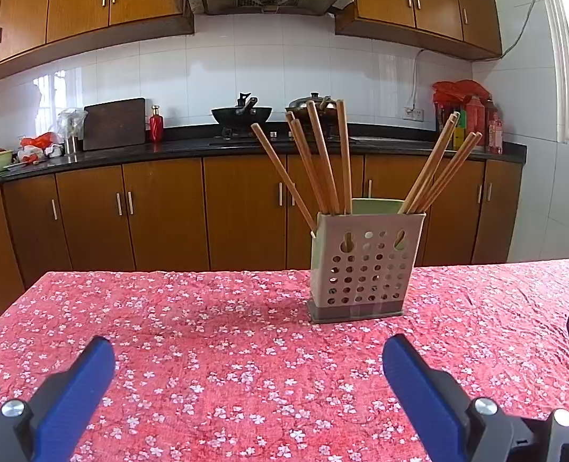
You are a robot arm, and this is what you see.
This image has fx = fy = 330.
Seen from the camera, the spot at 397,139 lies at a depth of 2.118 meters.
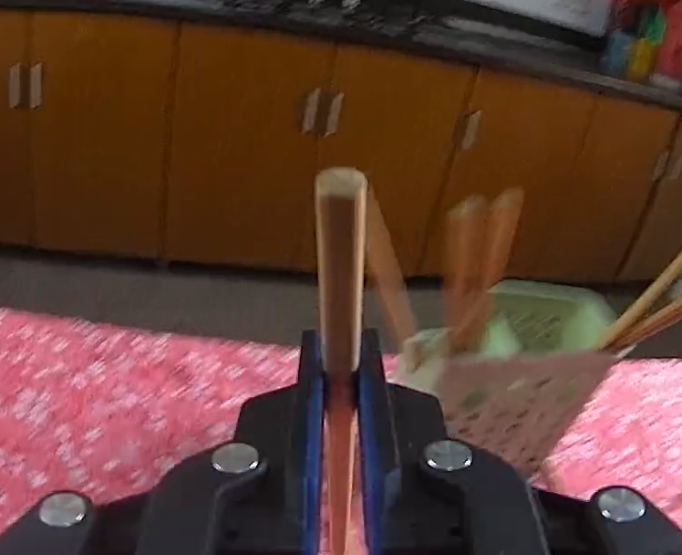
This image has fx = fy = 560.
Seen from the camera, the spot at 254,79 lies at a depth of 1.328 meters.
